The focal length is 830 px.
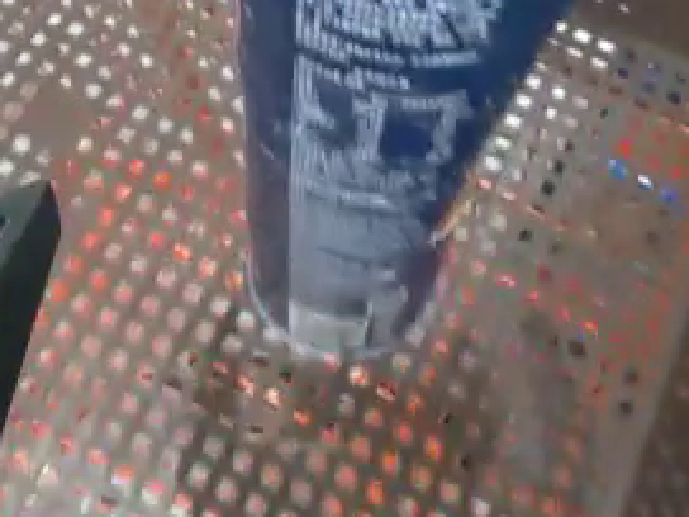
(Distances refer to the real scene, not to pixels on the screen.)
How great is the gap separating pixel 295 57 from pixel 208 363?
0.541 feet

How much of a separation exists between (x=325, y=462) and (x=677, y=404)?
11.5 centimetres

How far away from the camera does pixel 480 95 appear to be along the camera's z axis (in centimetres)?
13.2

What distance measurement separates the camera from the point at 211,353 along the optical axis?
0.902 ft

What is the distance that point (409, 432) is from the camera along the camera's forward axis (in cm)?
27.1

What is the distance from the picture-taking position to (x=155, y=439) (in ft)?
0.869

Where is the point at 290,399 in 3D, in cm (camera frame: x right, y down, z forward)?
(-1.8, 4.6, 27.2)

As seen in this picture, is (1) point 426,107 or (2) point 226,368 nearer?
(1) point 426,107

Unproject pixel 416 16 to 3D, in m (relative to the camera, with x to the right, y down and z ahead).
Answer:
(0.009, -0.032, 0.109)

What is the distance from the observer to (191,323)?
27.7 cm

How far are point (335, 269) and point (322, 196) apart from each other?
1.50 inches

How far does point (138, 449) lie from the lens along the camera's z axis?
0.263m

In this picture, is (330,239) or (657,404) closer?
(330,239)

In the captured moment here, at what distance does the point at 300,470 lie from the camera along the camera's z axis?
0.266 metres

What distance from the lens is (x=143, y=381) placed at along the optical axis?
0.270m

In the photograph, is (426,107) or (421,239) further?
(421,239)

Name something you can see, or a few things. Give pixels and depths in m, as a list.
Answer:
- can (381,102): 0.128 m

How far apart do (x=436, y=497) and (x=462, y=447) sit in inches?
0.72
